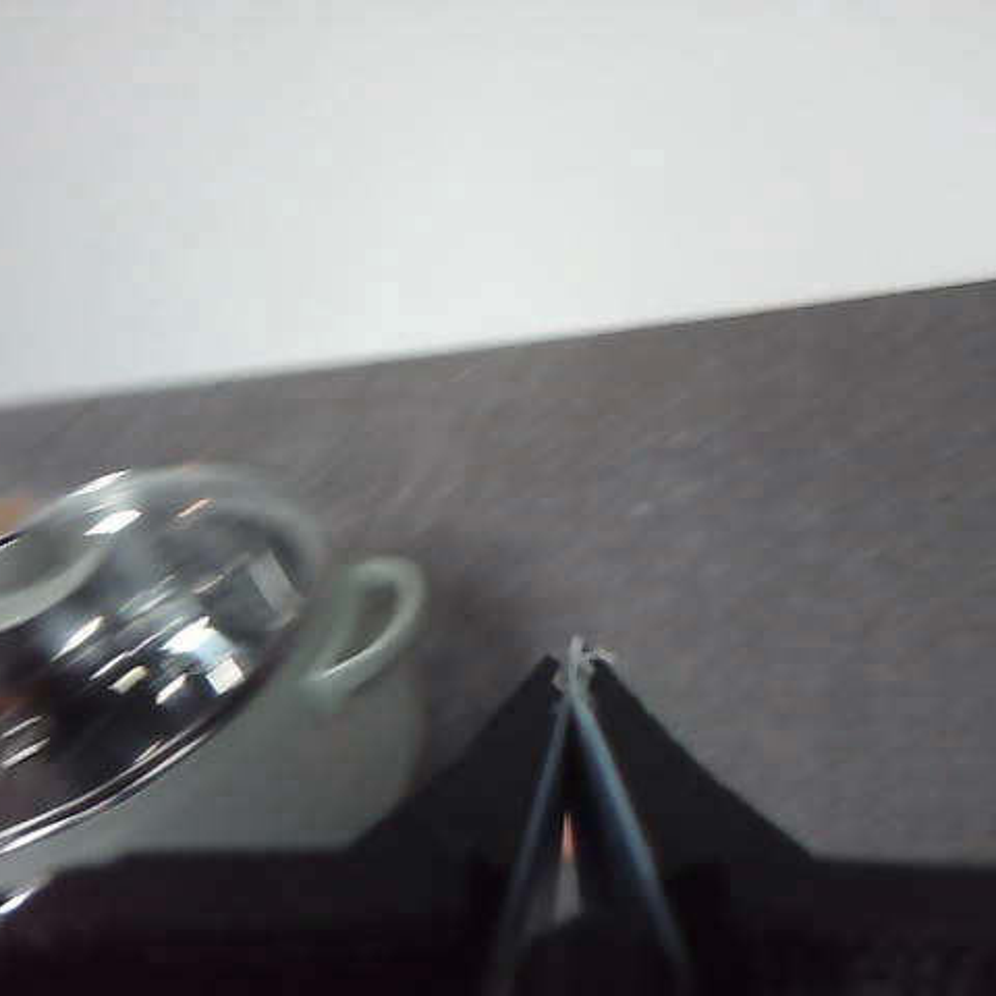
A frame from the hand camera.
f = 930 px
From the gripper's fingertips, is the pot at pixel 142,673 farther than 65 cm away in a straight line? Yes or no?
no
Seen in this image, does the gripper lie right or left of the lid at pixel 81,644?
right
